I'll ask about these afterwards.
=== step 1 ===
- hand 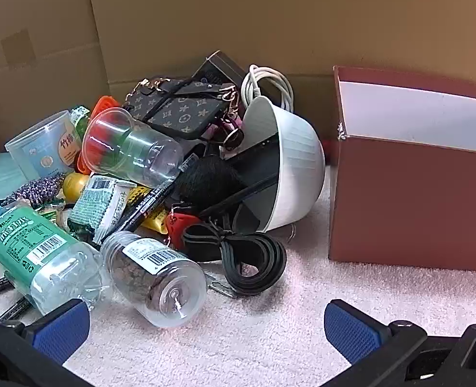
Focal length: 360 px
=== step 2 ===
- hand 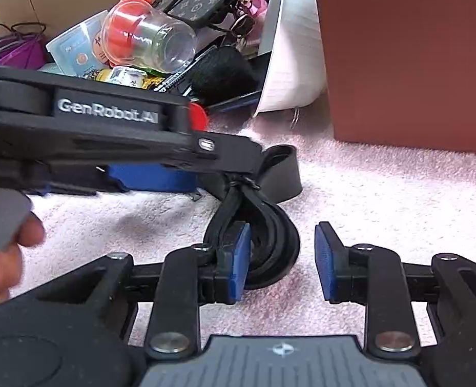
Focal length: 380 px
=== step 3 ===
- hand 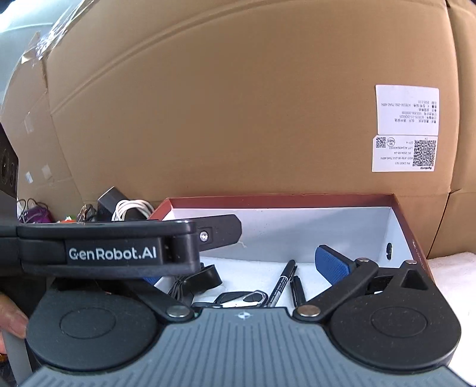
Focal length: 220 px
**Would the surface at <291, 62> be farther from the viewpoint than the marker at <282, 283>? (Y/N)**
N

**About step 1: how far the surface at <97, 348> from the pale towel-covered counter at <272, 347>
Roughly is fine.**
12 centimetres

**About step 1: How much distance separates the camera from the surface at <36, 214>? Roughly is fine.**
26 centimetres

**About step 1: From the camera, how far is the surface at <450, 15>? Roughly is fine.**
31 centimetres

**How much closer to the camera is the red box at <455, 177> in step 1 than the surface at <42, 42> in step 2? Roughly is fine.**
47 centimetres

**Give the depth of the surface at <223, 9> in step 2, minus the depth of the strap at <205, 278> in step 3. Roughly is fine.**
5 centimetres

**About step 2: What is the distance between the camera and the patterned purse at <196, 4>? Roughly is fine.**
33 centimetres

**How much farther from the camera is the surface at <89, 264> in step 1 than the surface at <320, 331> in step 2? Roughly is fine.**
7 centimetres

